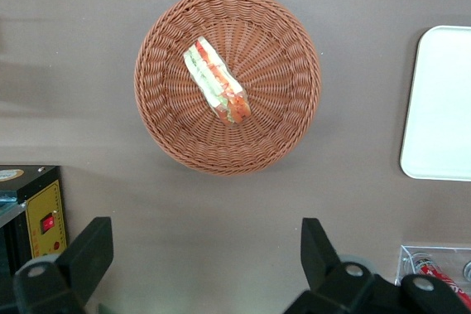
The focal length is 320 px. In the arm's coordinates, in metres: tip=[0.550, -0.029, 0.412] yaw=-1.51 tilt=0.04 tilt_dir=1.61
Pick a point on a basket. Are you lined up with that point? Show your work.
Basket: pixel (285, 115)
Where the gripper would land: (232, 119)
Gap right in the image ≈ 0.088 m
Gap up in the image ≈ -0.005 m
Image right, in the arm's axes = (cos(yaw), sin(yaw)) = (cos(-1.51), sin(-1.51)) = (0.061, -0.998)
Image up, in the arm's axes = (-sin(yaw), cos(yaw)) = (0.998, 0.061)
Move = gap right × image right + gap up × image up = 0.088 × (0.061, -0.998) + (-0.005) × (0.998, 0.061) = (0.000, -0.088) m
Target = tip + move = (0.550, -0.029) + (0.000, -0.088) = (0.550, -0.117) m
Length of the move = √(0.000² + (-0.088)²) = 0.088 m
Lined up (within 0.02 m)? 0.088 ≥ 0.02, so no
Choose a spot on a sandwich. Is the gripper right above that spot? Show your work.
Sandwich: pixel (216, 80)
Where the gripper would land: (232, 119)
Gap right in the image ≈ -0.021 m
Gap up in the image ≈ 0.057 m
Image right, in the arm's axes = (cos(yaw), sin(yaw)) = (cos(-1.51), sin(-1.51)) = (0.061, -0.998)
Image up, in the arm's axes = (-sin(yaw), cos(yaw)) = (0.998, 0.061)
Move = gap right × image right + gap up × image up = -0.021 × (0.061, -0.998) + 0.057 × (0.998, 0.061) = (0.056, 0.024) m
Target = tip + move = (0.550, -0.029) + (0.056, 0.024) = (0.606, -0.005) m
Length of the move = √(0.056² + 0.024²) = 0.061 m
Lined up (within 0.02 m)? 0.061 ≥ 0.02, so no
